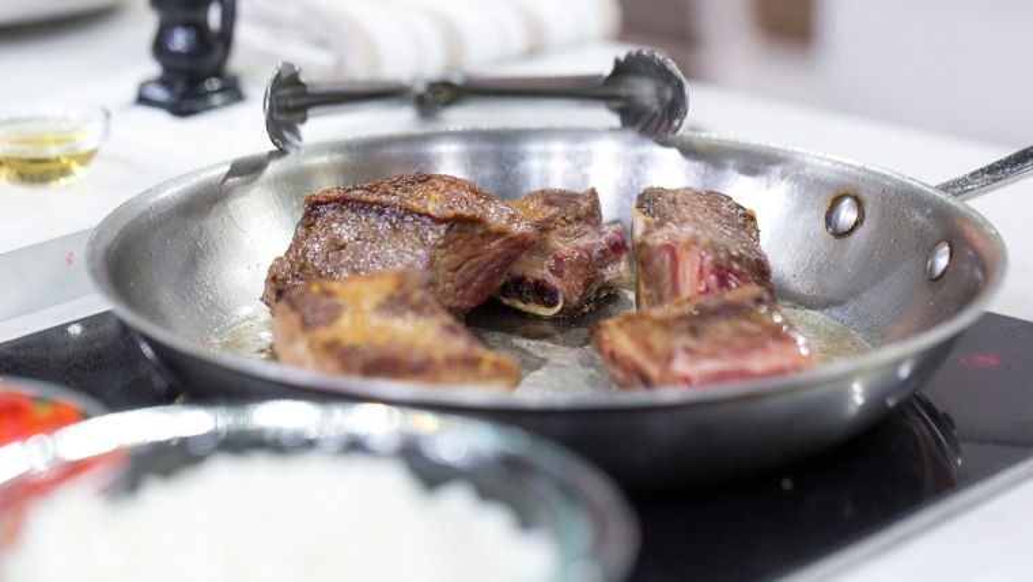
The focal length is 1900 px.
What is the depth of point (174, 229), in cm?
63.1
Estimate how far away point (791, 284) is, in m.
0.668
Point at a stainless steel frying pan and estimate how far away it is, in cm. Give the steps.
Pixel: (564, 388)
Edges: (89, 259), (979, 306)
Size in the image = √((979 − 89)² + (306 − 259)²) = 891 px
True size ≈ 29.5 cm
Depth = focal length × true size ÷ size in the image = 1900 × 29.5 ÷ 891 = 62.9 cm
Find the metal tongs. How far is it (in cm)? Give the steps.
Pixel: (619, 90)
Edges: (268, 98), (688, 90)
Size in the image = √((688 − 268)² + (98 − 90)²) = 420 px
True size ≈ 16.2 cm
Depth = focal length × true size ÷ size in the image = 1900 × 16.2 ÷ 420 = 73.3 cm
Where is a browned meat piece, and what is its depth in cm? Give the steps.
Pixel: (407, 237)
Edges: (292, 240), (534, 234)
Size in the image = √((534 − 292)² + (240 − 234)²) = 242 px
True size ≈ 7.9 cm
Depth = focal length × true size ÷ size in the image = 1900 × 7.9 ÷ 242 = 62.0 cm
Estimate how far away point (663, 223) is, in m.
0.618
